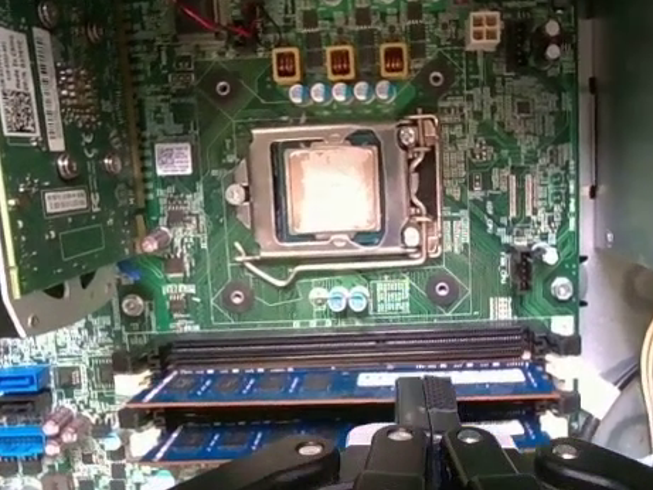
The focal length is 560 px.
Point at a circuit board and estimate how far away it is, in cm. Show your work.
Position in the image: (211, 89)
Edge pixels: (143, 107), (575, 105)
Size in pixels = √((575 − 143)² + (107 − 105)²) = 432 px
Actual size ≈ 15.3 cm
Depth = focal length × actual size / size in pixels = 560 × 15.3 / 432 = 19.8 cm
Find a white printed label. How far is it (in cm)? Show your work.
Position in the image: (41, 37)
Edge pixels: (41, 29), (57, 150)
Size in pixels = √((57 − 41)² + (150 − 29)²) = 122 px
Actual size ≈ 3.2 cm
Depth = focal length × actual size / size in pixels = 560 × 3.2 / 122 = 14.7 cm
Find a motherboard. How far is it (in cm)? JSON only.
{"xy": [299, 94], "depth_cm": 19.0}
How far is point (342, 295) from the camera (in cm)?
19.9
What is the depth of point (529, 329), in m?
0.20
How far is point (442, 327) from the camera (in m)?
0.20
